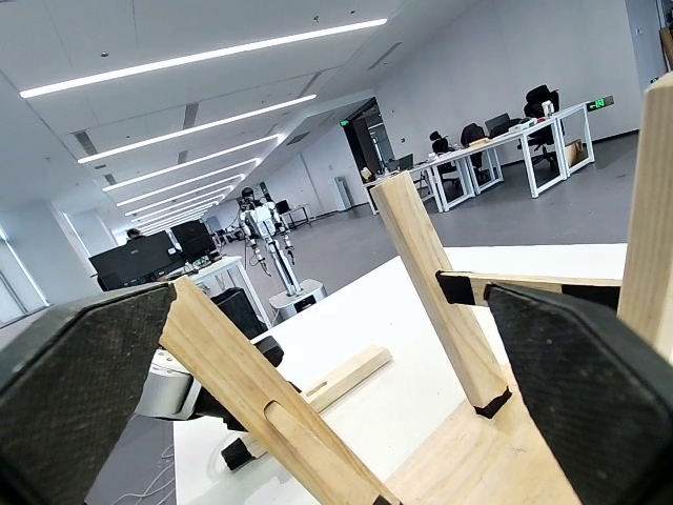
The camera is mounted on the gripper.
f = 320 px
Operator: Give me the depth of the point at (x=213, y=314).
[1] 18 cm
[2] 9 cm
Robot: [1]
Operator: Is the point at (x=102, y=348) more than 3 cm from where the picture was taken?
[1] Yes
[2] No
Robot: [1]
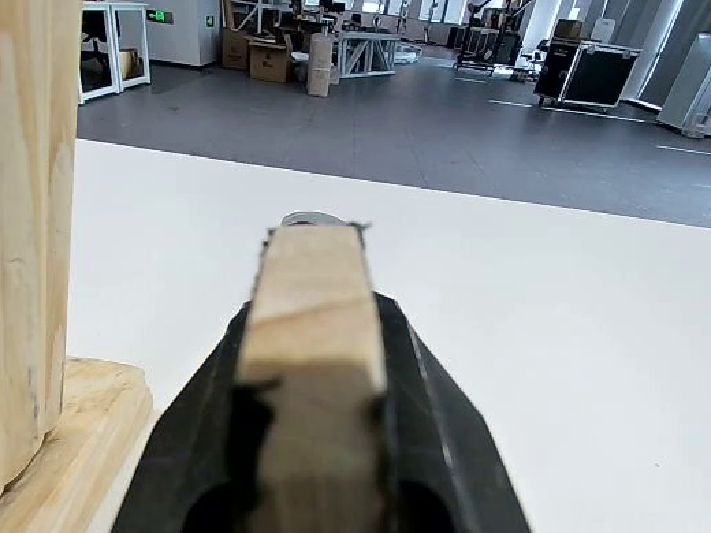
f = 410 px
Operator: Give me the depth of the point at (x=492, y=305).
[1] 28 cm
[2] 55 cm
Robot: [1]
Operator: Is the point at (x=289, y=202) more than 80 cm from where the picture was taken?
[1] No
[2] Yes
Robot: [1]
